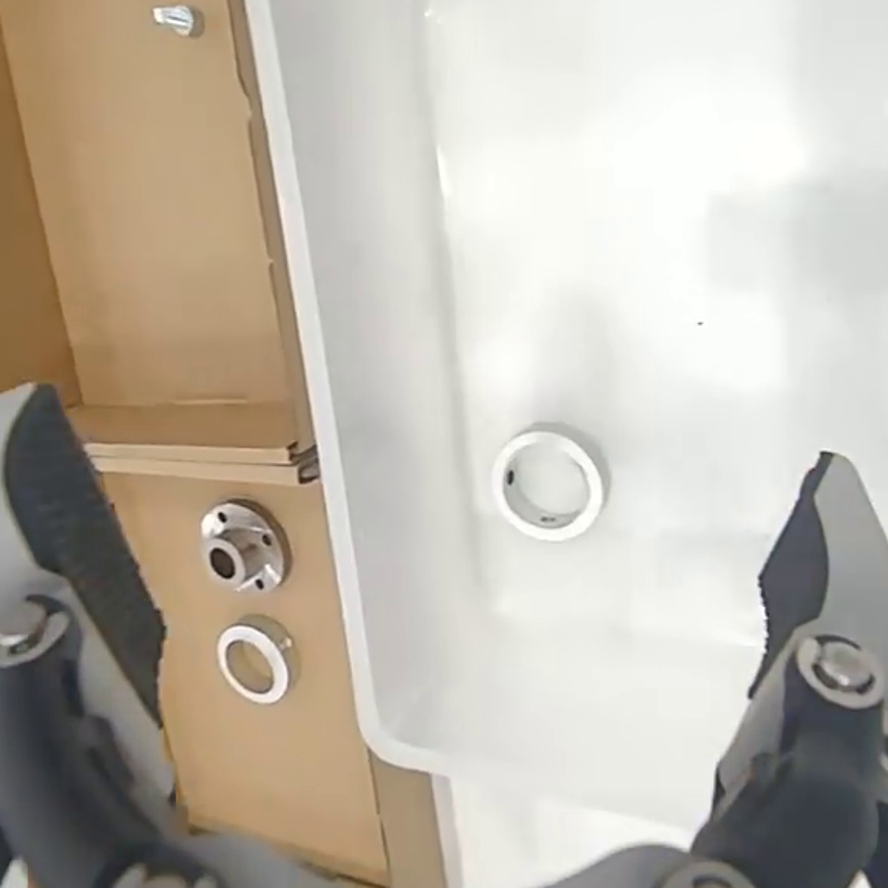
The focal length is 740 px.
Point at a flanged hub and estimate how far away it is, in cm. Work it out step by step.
Position in the image: (243, 550)
Edges: (201, 545), (288, 545)
Size in the image = 288 - 201 = 87 px
Physical size ≈ 4.7 cm
Distance from the camera = focal length * physical size / size in the image = 740 * 4.7 / 87 = 40.0 cm
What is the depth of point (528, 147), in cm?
28.9
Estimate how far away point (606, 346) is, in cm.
29.8
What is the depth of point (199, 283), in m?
0.379
